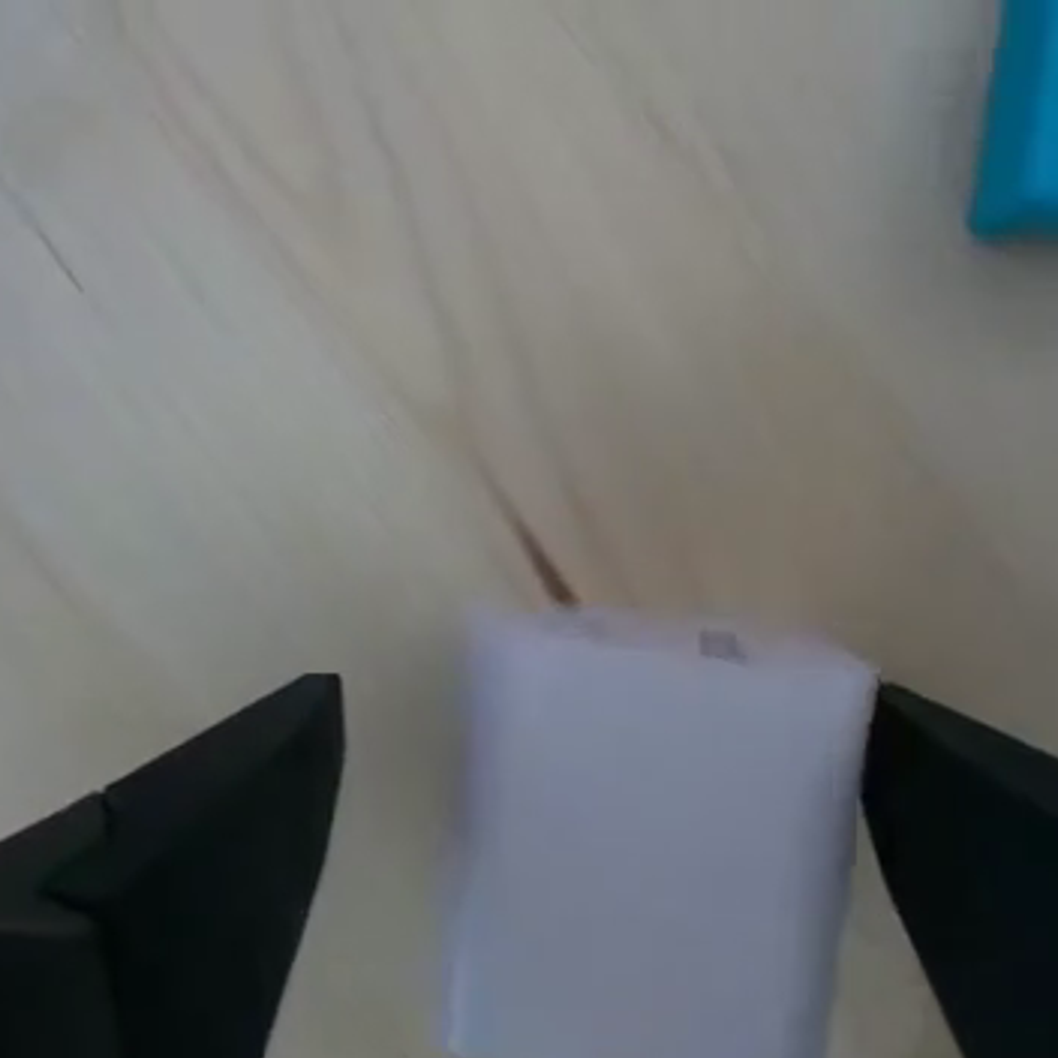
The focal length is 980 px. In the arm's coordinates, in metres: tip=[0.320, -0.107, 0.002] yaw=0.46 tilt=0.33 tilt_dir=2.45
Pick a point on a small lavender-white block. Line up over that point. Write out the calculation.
Small lavender-white block: at (653, 828)
Spot straight below the gripper: (594, 720)
Gap right in the image ≈ 0.006 m
Gap up in the image ≈ -0.005 m
Image right, in the arm's axes = (cos(yaw), sin(yaw)) = (cos(0.46), sin(0.46)) = (0.896, 0.444)
Image up, in the arm's axes = (-sin(yaw), cos(yaw)) = (-0.444, 0.896)
Move = gap right · image right + gap up · image up = 0.006 · (0.896, 0.444) + (-0.005) · (-0.444, 0.896) = (0.008, -0.002) m
Target = tip + move = (0.320, -0.107) + (0.008, -0.002) = (0.328, -0.109) m
Length of the move = √(0.008² + (-0.002)²) = 0.008 m
Lined up already (within 0.02 m)? 0.008 < 0.02, so yes
